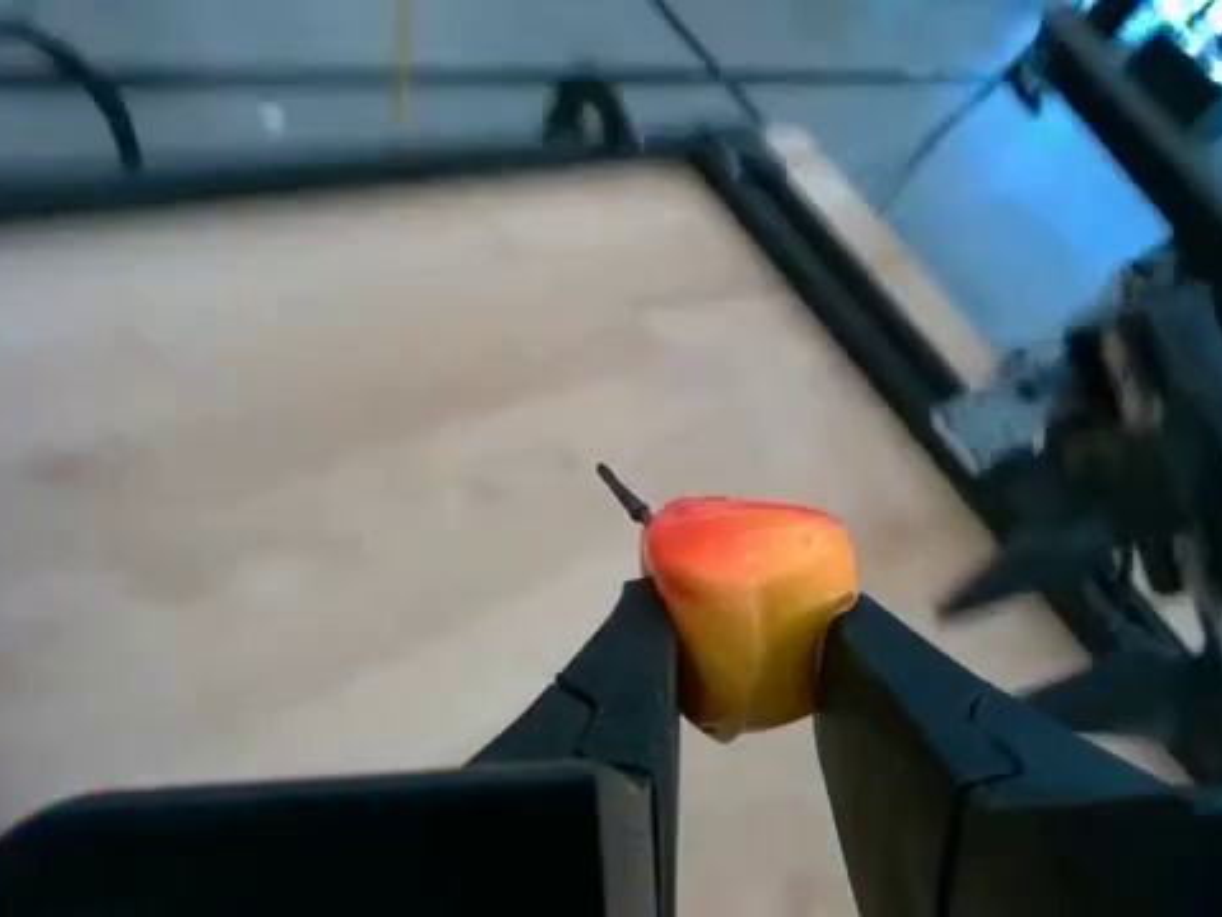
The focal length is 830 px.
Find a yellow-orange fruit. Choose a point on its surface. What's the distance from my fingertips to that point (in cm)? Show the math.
Where the fingertips would meet: at (747, 611), depth ≈ 11.0 cm
Yellow-orange fruit: at (747, 561), depth ≈ 9.4 cm
Forward = object depth - fingertip depth = 9.4 - 11.0 = -1.6 cm
Right of the fingertips ≈ -0.1 cm
Down from the fingertips ≈ -0.8 cm
Distance = sqrt(forward^2 + right^2 + down^2) = sqrt((-1.6)^2 + (-0.1)^2 + (-0.8)^2) = 1.8 cm
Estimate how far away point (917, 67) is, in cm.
353.8
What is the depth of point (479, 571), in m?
0.38
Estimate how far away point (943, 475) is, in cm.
58.7
